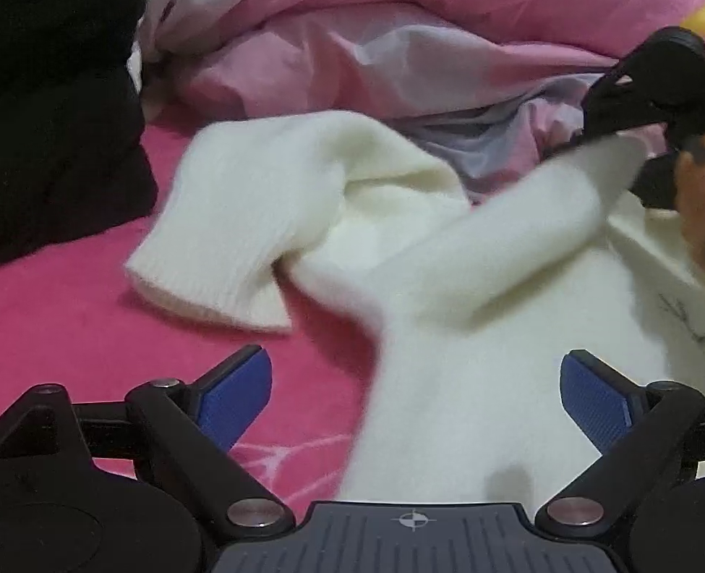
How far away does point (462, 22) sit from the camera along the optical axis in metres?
0.384

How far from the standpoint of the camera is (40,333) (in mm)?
205

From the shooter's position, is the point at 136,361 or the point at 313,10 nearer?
the point at 136,361

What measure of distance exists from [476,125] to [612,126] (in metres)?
0.150

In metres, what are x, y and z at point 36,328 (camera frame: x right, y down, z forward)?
(-0.137, 0.021, 0.206)

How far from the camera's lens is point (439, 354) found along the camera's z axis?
8.96 inches

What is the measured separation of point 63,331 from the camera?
0.690 feet

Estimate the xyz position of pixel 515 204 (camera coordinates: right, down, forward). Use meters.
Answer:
(0.083, -0.042, 0.267)

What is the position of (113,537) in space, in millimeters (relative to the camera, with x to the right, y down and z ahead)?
(-31, 32, 59)

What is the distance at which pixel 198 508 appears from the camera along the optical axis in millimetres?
72

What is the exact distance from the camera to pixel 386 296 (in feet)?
0.757

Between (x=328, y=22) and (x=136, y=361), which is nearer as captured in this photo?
(x=136, y=361)

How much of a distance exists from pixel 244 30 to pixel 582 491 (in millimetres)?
412

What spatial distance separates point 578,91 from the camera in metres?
0.376

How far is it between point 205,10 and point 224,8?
0.051 ft

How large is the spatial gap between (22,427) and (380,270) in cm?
17.7

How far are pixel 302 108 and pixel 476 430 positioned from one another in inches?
11.48

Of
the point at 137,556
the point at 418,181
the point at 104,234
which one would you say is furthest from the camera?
the point at 418,181

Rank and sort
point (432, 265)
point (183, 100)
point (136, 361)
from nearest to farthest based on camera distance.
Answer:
point (136, 361)
point (432, 265)
point (183, 100)

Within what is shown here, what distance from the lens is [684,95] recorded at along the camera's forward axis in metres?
0.227

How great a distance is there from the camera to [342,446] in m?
0.197

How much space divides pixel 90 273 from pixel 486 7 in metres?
0.336
